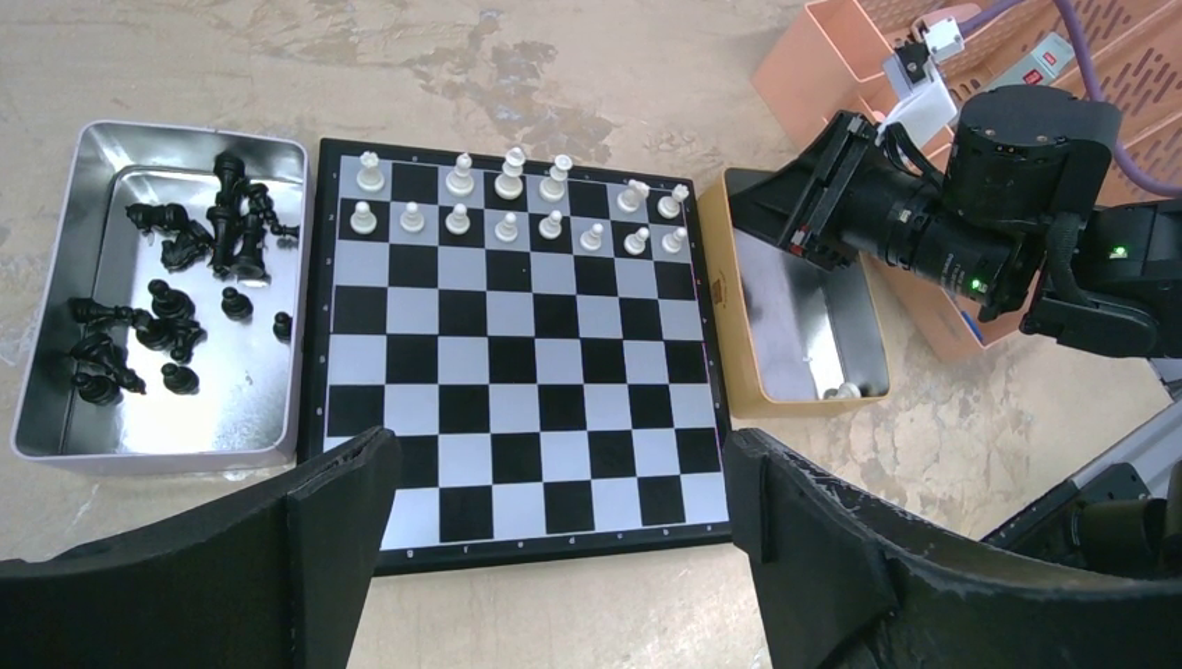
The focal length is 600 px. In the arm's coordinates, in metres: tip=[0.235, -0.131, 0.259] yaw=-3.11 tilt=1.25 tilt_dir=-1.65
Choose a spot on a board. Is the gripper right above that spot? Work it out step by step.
Board: at (523, 351)
Spot straight below the gripper: (468, 528)
Gap right in the image ≈ 0.027 m
Gap up in the image ≈ 0.112 m
Image right, in the arm's axes = (cos(yaw), sin(yaw)) = (cos(-3.11), sin(-3.11)) = (-1.000, -0.032)
Image up, in the arm's axes = (-sin(yaw), cos(yaw)) = (0.032, -1.000)
Move = gap right × image right + gap up × image up = 0.027 × (-1.000, -0.032) + 0.112 × (0.032, -1.000) = (-0.023, -0.113) m
New position = tip + move = (0.235, -0.131) + (-0.023, -0.113) = (0.212, -0.244) m
Distance to move = √((-0.023)² + (-0.113)²) = 0.115 m
Lined up (within 0.02 m)? 0.115 ≥ 0.02, so no
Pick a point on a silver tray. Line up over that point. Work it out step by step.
Silver tray: at (223, 428)
Spot straight below the gripper: (468, 528)
Gap right in the image ≈ -0.141 m
Gap up in the image ≈ 0.051 m
Image right, in the arm's axes = (cos(yaw), sin(yaw)) = (cos(-3.11), sin(-3.11)) = (-1.000, -0.032)
Image up, in the arm's axes = (-sin(yaw), cos(yaw)) = (0.032, -1.000)
Move = gap right × image right + gap up × image up = -0.141 × (-1.000, -0.032) + 0.051 × (0.032, -1.000) = (0.143, -0.046) m
New position = tip + move = (0.235, -0.131) + (0.143, -0.046) = (0.378, -0.177) m
Distance to move = √(0.143² + (-0.046)²) = 0.150 m
Lined up before the move (within 0.02 m)? 0.150 ≥ 0.02, so no
